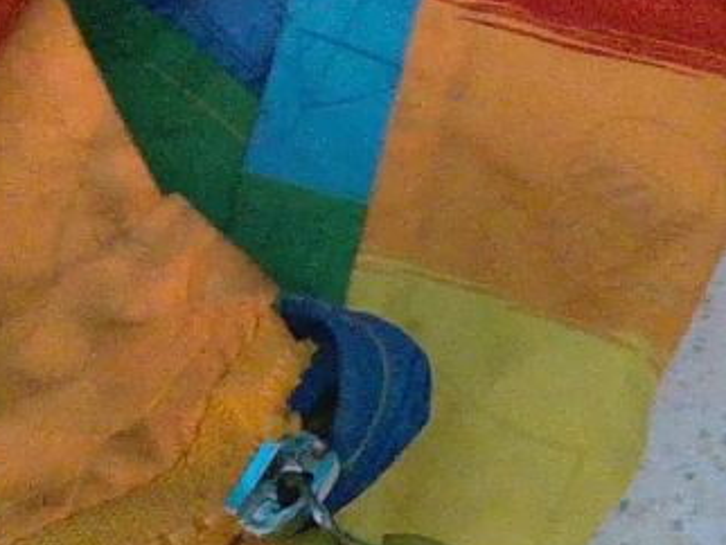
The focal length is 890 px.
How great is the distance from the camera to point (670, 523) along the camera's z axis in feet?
0.643

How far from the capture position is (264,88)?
17.7 cm

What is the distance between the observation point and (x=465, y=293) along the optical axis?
0.177 metres

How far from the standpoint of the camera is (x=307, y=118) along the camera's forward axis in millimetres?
176

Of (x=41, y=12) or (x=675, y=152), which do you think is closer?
(x=41, y=12)

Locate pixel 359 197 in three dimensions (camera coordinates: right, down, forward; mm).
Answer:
(-1, -15, 175)

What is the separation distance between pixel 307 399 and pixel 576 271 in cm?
8.0

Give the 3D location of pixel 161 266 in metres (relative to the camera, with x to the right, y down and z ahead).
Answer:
(-0.032, -0.001, 0.141)

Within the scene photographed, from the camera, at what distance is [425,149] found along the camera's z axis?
17.9 centimetres

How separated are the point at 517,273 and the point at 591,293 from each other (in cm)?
1.6

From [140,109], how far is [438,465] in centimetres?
9.1

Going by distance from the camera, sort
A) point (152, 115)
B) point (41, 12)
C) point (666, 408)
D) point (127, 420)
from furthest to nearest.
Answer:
1. point (666, 408)
2. point (152, 115)
3. point (41, 12)
4. point (127, 420)

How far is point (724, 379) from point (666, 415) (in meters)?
0.017

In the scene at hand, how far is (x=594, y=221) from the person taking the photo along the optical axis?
0.593 feet

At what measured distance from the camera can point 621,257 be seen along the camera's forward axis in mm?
182

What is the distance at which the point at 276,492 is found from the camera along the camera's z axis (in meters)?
0.105

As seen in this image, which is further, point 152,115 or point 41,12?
point 152,115

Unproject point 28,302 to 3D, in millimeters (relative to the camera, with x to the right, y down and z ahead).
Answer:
(-52, 5, 138)

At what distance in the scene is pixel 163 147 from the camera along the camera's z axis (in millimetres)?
173

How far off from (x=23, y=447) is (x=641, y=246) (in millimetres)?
124

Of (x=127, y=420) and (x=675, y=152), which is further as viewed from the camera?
(x=675, y=152)

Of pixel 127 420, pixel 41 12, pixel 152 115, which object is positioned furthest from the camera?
pixel 152 115

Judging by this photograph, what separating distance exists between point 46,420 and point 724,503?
149 mm
